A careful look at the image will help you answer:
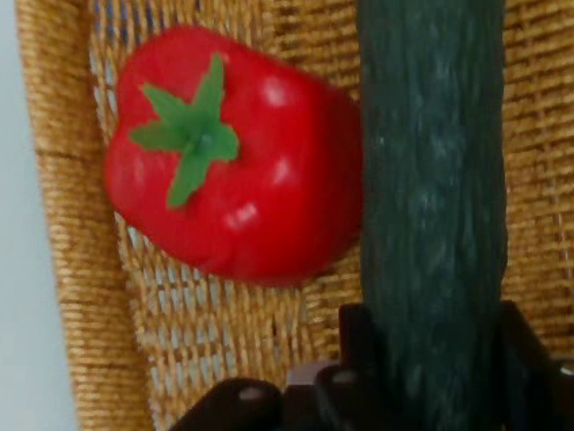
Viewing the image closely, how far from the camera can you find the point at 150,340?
0.869ft

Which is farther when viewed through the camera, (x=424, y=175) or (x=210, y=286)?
(x=210, y=286)

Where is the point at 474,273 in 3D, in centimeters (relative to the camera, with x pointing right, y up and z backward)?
(3.8, -1.2, -16.5)

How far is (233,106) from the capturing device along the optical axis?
0.226 metres

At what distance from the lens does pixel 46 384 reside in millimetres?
363

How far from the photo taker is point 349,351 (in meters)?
0.161

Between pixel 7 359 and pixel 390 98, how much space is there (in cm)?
26.7

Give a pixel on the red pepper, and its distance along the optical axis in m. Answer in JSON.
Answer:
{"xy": [234, 156], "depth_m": 0.224}

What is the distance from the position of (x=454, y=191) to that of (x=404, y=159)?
0.039ft

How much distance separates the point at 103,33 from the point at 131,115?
4.8 centimetres

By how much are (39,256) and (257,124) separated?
18.0 centimetres

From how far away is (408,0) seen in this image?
0.535 feet

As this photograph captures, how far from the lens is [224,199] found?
0.226 metres

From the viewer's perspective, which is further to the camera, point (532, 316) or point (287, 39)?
point (287, 39)

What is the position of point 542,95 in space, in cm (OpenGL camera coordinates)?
(7.3, 3.4, -23.6)

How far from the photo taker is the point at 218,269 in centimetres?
23.6

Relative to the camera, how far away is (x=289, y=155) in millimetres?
220
